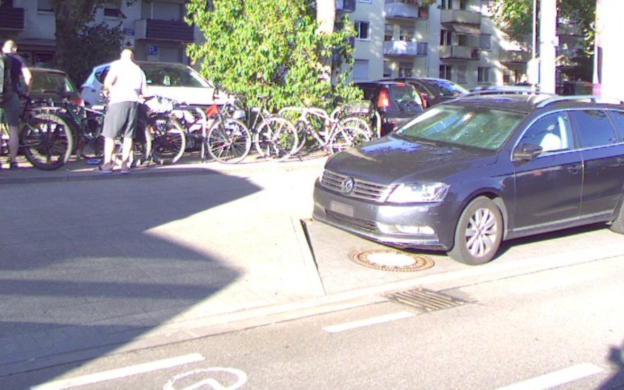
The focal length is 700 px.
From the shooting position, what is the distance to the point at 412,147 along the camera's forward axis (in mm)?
6943

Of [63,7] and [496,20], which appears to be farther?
[496,20]

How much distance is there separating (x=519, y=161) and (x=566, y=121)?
3.69 ft

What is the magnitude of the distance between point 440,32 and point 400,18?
4.51m

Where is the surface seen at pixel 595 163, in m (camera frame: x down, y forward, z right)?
(-0.34, 7.57, 2.91)

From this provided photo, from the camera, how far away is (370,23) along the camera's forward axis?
52.2 meters

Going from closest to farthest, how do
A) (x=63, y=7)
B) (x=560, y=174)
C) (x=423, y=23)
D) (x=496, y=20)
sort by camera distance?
(x=560, y=174) → (x=63, y=7) → (x=423, y=23) → (x=496, y=20)

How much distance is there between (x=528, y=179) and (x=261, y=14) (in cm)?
842

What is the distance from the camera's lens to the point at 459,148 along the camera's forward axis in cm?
684

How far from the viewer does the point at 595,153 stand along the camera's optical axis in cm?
756

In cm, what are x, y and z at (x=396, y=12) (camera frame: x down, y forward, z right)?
(-1310, 5193, 630)

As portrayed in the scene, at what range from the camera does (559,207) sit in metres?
7.32

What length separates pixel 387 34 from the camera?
5346 cm

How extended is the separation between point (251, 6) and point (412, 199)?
9.29 m

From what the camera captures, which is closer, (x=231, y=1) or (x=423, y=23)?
(x=231, y=1)

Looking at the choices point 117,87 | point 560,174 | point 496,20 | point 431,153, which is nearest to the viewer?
point 431,153

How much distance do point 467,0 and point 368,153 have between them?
5513 centimetres

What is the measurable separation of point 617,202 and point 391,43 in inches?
1817

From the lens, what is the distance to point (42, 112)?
10.7 meters

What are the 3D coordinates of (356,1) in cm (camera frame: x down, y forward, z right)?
(-1372, 5104, 333)

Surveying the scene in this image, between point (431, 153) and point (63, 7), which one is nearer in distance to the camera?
point (431, 153)

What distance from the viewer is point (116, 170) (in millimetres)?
9232

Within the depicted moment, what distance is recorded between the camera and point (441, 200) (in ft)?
20.7
